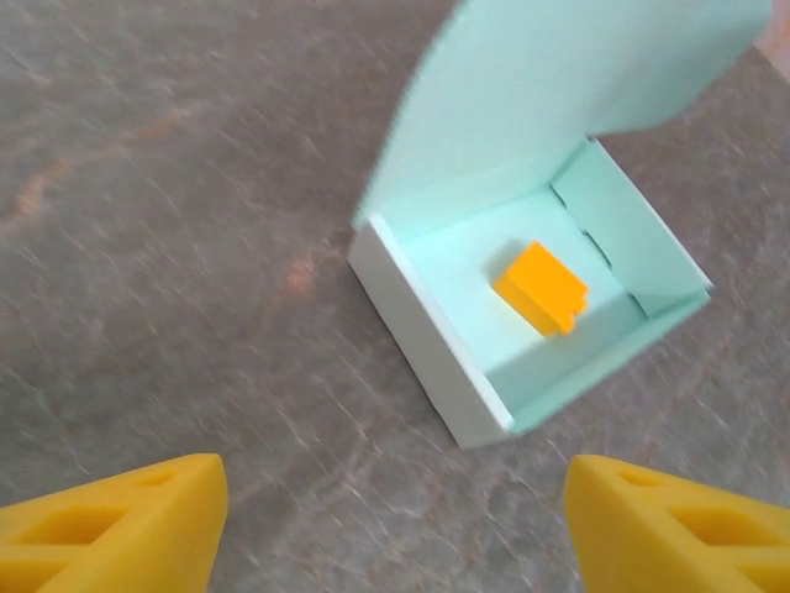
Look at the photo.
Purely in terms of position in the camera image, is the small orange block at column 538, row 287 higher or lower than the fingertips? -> higher
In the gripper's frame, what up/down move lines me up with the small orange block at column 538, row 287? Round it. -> 3 cm down
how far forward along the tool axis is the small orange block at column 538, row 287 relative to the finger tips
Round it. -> 15 cm
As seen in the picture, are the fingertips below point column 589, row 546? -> no
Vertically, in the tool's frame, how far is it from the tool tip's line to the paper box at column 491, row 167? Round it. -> 3 cm up
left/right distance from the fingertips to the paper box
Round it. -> 4 cm right
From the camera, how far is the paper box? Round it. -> 22 cm
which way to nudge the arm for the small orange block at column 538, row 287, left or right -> right
